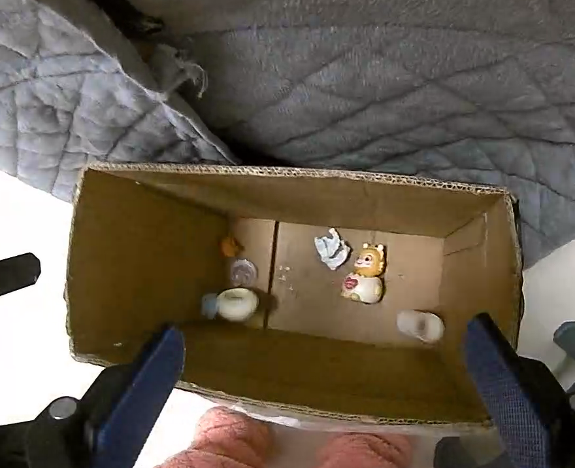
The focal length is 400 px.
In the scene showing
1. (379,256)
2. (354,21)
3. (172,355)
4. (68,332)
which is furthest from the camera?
(379,256)

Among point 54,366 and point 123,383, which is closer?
point 123,383

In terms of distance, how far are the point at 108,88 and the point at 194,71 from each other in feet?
0.212

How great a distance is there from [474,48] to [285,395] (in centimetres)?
28.6

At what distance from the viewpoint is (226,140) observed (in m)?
0.320

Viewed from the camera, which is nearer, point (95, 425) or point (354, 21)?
point (95, 425)

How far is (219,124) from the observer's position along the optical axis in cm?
28.2

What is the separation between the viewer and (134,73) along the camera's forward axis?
0.535 ft

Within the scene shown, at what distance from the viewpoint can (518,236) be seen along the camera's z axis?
10.09 inches

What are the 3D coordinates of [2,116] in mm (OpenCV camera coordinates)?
(-224, -87, 245)

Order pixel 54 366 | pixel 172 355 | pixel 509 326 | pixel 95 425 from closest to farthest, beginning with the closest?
1. pixel 95 425
2. pixel 172 355
3. pixel 509 326
4. pixel 54 366

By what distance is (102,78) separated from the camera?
198 mm

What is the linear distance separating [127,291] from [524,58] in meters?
0.434

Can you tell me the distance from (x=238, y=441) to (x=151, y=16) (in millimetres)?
592

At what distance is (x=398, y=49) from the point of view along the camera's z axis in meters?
0.163

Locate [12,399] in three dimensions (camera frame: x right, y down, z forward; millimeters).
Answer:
(-778, 463, 863)

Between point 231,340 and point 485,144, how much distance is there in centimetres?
41.1

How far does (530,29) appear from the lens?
0.401 feet

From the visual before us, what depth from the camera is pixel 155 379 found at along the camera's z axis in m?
0.095

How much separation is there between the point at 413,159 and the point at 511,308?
0.153 metres

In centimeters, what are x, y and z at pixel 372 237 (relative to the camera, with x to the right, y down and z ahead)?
(13.9, 0.6, 64.9)

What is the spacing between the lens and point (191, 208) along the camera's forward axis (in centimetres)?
56.1

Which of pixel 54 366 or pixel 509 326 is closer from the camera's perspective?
pixel 509 326
